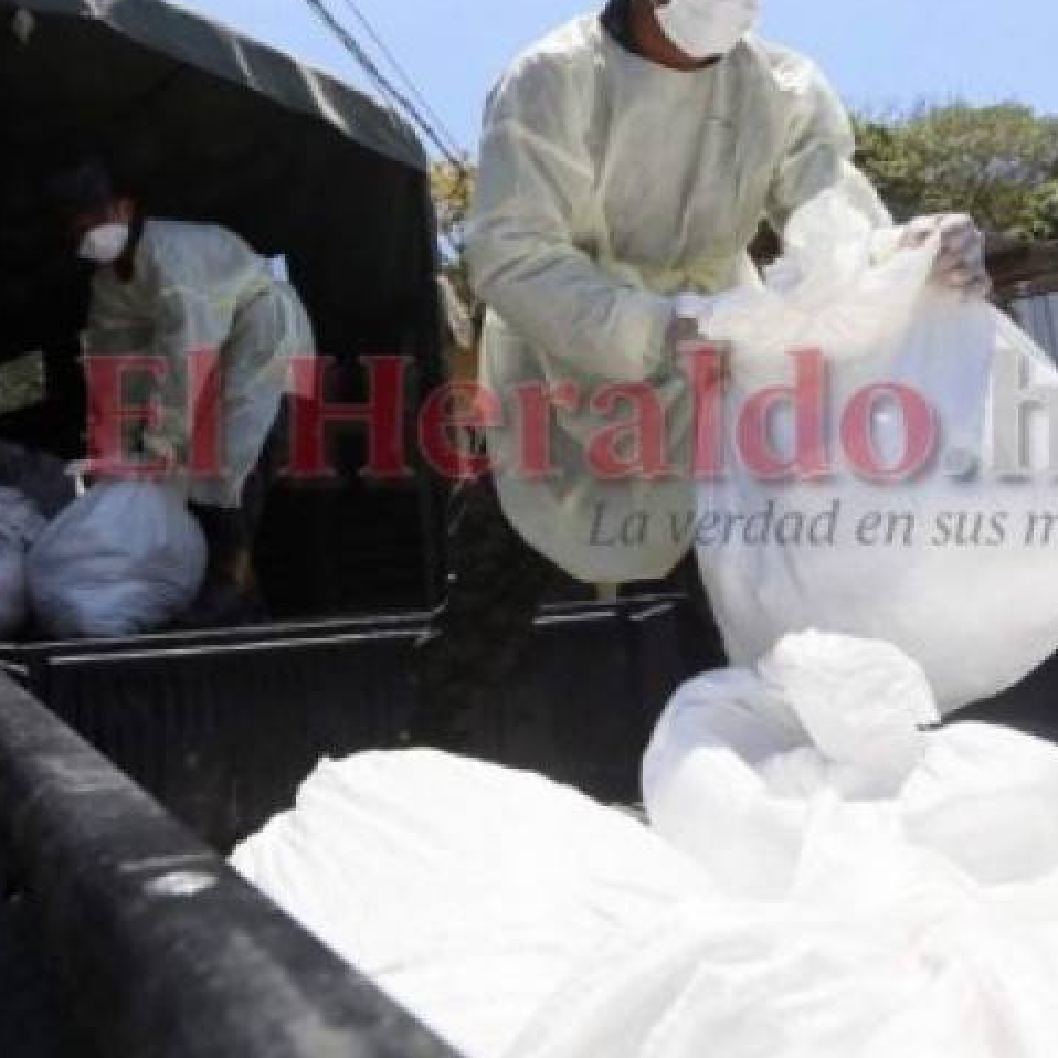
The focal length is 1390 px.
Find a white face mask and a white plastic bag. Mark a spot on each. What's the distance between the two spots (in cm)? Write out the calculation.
White face mask: at (707, 7), depth ≈ 205.9 cm
White plastic bag: at (939, 520), depth ≈ 155.8 cm
Gap in the image plane ≈ 76.3 cm
Depth gap = 205.9 - 155.8 = 50.1 cm
Total distance = √(gap in the image plane² + depth gap²) = √(76.3² + 50.1²) = 91.3 cm
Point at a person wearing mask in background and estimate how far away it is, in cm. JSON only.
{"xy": [628, 244], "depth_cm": 220.4}
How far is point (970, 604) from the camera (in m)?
1.537
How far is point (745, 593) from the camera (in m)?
1.646
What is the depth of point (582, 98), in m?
2.078
